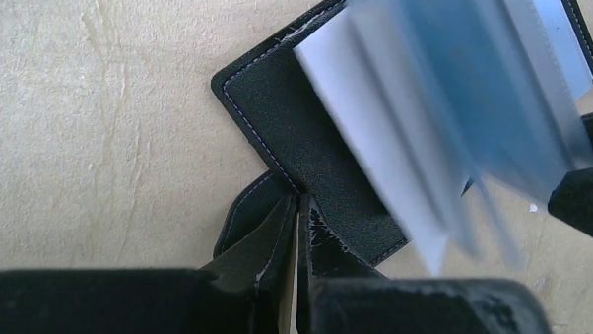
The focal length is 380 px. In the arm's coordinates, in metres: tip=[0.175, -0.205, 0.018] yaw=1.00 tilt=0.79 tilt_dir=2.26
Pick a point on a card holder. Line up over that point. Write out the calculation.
Card holder: at (263, 90)
Spot straight below the gripper: (294, 198)
Offset right in the picture ≈ -0.014 m
Offset up in the picture ≈ 0.042 m
Picture right, in the arm's axes = (cos(yaw), sin(yaw)) = (cos(1.00), sin(1.00)) = (0.540, 0.841)
Picture up, in the arm's axes = (-sin(yaw), cos(yaw)) = (-0.841, 0.540)
Move = offset right · picture right + offset up · picture up = -0.014 · (0.540, 0.841) + 0.042 · (-0.841, 0.540) = (-0.043, 0.011) m
New position = tip + move = (0.175, -0.205) + (-0.043, 0.011) = (0.132, -0.194) m
Distance to move = √((-0.043)² + 0.011²) = 0.044 m
Lined up to begin with (within 0.02 m)? 0.044 ≥ 0.02, so no
